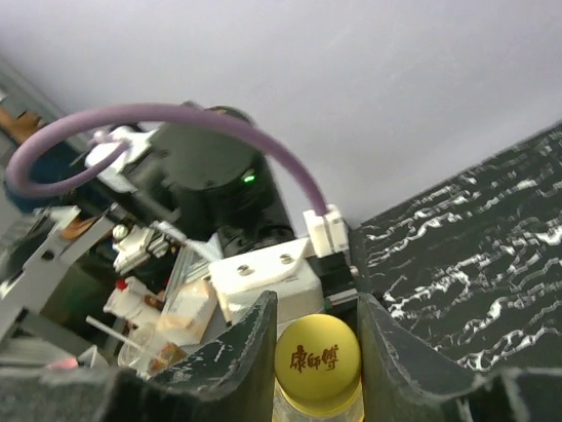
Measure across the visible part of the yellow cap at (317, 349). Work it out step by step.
Real span ≈ 2.8 cm
Endpoints: (317, 314), (317, 415)
Span in pixels = 415 − 314 = 101 px
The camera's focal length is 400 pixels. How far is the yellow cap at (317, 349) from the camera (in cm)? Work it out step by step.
Distance = focal length × real span / span in pixels = 400 × 2.8 / 101 = 11.1 cm
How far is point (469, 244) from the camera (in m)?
0.641
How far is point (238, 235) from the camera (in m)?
0.266
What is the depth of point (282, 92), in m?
0.711
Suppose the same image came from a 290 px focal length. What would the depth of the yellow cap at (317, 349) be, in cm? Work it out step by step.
Distance = focal length × real span / span in pixels = 290 × 2.8 / 101 = 8.0 cm
